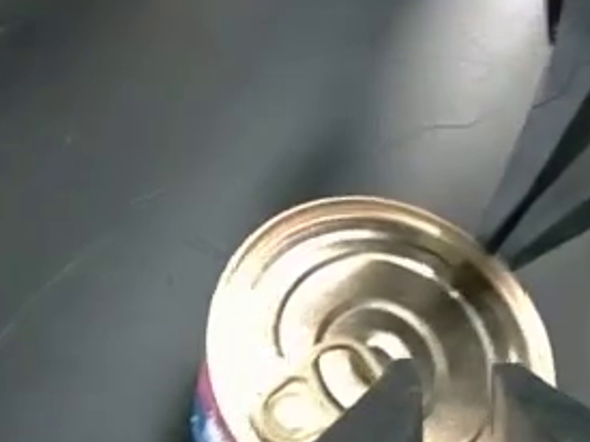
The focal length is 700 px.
measured distance point (7, 367) to point (337, 226) (centimeters) ... 8.7
more remote of point (556, 189) and point (80, 372) ... point (80, 372)
camera-to-point (192, 149) distance (centimeters) ... 22.9
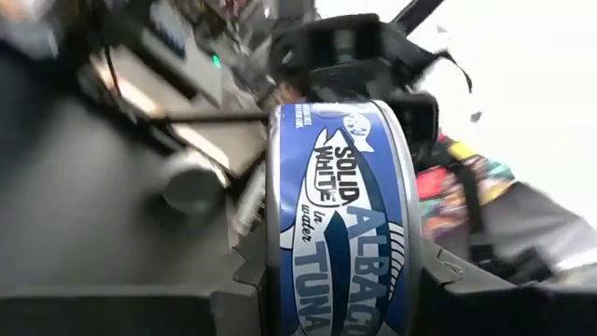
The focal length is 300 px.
measured distance the blue tuna can near (341, 220) to point (304, 58) (centimeters) ... 18.1
more remote of the blue tuna can near (341, 220) and point (214, 56) ... point (214, 56)
camera-to-point (36, 112) distance (centimeters) ... 37.8
